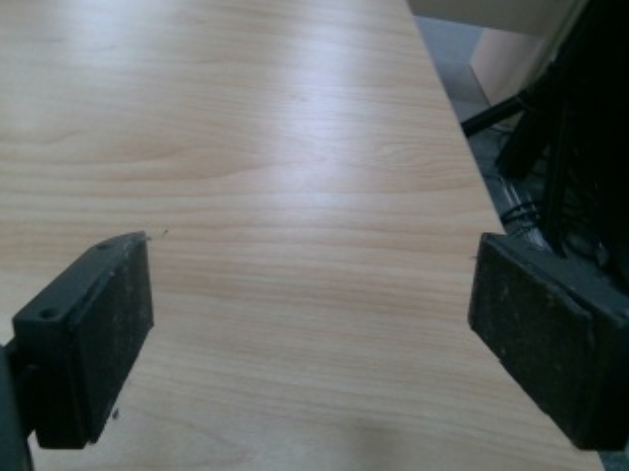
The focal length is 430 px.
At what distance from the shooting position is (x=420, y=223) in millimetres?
184

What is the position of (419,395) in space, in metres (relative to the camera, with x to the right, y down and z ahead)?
(0.031, 0.048, 0.132)

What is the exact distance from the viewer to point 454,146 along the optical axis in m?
0.230

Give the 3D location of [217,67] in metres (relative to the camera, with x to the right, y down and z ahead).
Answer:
(-0.059, -0.102, 0.257)

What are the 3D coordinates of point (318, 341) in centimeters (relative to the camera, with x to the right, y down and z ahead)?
(0.1, 3.4, 13.9)

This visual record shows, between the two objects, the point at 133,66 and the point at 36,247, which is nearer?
the point at 36,247

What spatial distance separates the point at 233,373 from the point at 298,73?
0.652ft

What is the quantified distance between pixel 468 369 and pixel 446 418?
0.063 ft

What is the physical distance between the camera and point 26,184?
6.47 inches

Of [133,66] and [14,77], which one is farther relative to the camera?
[133,66]

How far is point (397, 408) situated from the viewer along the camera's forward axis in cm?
12.7

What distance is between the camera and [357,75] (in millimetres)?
274

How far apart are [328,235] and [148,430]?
0.094 metres

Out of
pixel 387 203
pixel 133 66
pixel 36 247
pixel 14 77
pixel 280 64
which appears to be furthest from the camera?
pixel 280 64

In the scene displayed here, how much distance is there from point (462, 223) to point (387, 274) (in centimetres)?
4.8

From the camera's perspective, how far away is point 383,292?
0.512ft

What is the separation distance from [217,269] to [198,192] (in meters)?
0.042

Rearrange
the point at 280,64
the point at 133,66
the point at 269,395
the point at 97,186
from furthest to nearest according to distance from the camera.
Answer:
the point at 280,64, the point at 133,66, the point at 97,186, the point at 269,395

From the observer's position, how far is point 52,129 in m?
0.192

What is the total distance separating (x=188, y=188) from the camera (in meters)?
0.178

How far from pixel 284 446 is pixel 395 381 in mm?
39

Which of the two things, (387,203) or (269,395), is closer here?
(269,395)

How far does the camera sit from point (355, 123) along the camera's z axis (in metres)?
0.233
